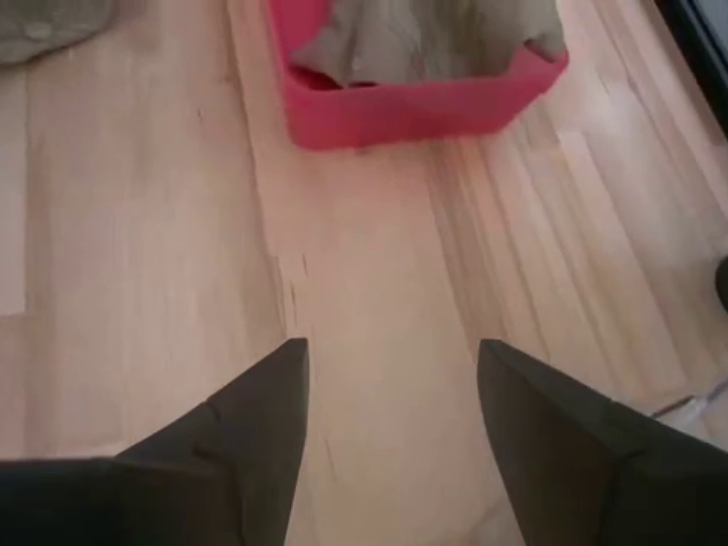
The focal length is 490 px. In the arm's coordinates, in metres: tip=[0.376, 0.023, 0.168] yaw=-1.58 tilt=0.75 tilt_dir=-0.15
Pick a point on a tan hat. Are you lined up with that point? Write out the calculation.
Tan hat: pixel (8, 29)
Going straight down, the gripper lands at: (329, 428)
Offset right in the picture: about -0.222 m
Offset up in the picture: about 0.248 m
Picture right, in the arm's axes = (cos(yaw), sin(yaw)) = (cos(-1.58), sin(-1.58)) = (-0.009, -1.000)
Picture up, in the arm's axes = (-sin(yaw), cos(yaw)) = (1.000, -0.009)
Move = offset right * picture right + offset up * picture up = -0.222 * (-0.009, -1.000) + 0.248 * (1.000, -0.009) = (0.250, 0.220) m
Target = tip + move = (0.376, 0.023) + (0.250, 0.220) = (0.626, 0.243) m
Length of the move = sqrt(0.250^2 + 0.220^2) = 0.333 m
Lined up (within 0.02 m)? 0.333 >= 0.02, so no
